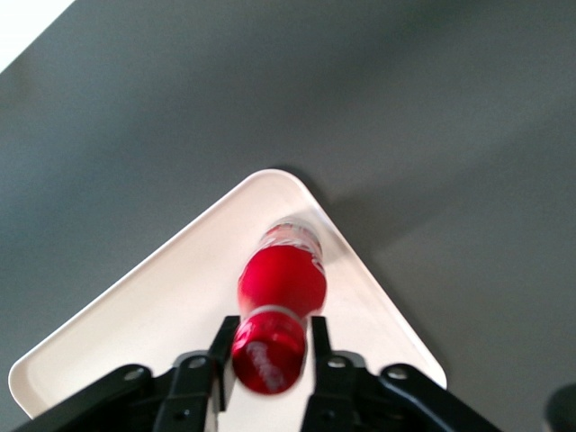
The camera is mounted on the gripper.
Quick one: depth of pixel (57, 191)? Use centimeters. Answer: 31.2 cm
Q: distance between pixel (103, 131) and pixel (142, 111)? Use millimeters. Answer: 40 mm
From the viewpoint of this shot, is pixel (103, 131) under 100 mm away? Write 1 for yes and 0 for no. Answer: 0
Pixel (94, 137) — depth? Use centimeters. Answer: 30.1 cm
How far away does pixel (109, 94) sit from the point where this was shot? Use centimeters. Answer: 29.3 cm
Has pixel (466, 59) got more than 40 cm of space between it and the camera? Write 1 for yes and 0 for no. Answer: 0
